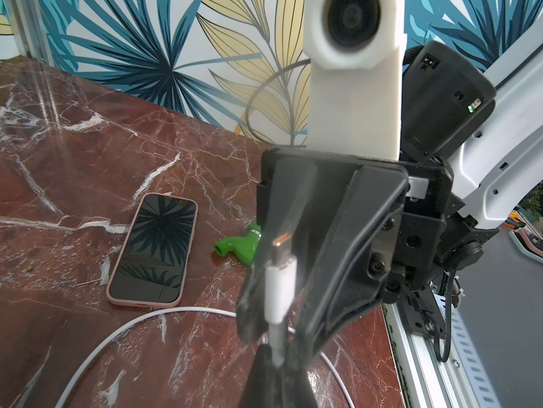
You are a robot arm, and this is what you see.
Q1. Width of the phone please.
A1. 75 millimetres

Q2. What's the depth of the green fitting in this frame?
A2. 337 millimetres

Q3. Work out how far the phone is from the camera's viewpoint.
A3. 301 millimetres

